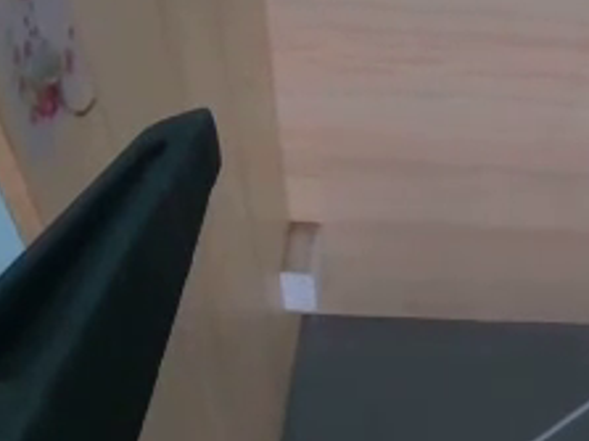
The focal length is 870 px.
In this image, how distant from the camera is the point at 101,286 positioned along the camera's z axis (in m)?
0.102

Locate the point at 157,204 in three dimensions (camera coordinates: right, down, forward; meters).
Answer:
(-0.017, -0.002, 0.116)

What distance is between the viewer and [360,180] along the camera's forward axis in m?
1.069

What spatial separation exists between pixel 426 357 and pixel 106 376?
1.154 metres

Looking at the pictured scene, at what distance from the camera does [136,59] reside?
21.07 inches

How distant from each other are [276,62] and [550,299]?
53.2cm

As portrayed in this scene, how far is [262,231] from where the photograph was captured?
960mm

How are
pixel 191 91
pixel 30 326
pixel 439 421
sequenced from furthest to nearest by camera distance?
pixel 439 421, pixel 191 91, pixel 30 326

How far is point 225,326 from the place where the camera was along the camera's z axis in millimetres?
807

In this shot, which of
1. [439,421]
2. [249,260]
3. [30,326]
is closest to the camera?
[30,326]

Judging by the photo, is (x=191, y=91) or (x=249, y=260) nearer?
(x=191, y=91)

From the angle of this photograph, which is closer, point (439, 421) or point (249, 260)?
point (249, 260)

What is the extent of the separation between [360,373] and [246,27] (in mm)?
570

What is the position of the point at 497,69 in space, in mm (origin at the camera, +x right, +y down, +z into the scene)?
(214, -160, 913)

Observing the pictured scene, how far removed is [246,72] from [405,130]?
23.6cm

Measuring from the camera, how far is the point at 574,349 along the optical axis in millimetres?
1206

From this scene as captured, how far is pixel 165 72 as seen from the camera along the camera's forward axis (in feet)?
1.926

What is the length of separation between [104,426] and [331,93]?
885mm

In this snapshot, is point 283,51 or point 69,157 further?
point 283,51

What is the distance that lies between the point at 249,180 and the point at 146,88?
1.069 ft

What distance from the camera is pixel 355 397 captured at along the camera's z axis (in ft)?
3.956

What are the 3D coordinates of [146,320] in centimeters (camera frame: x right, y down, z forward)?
(-1.7, 1.2, 11.4)

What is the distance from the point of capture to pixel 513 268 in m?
1.160
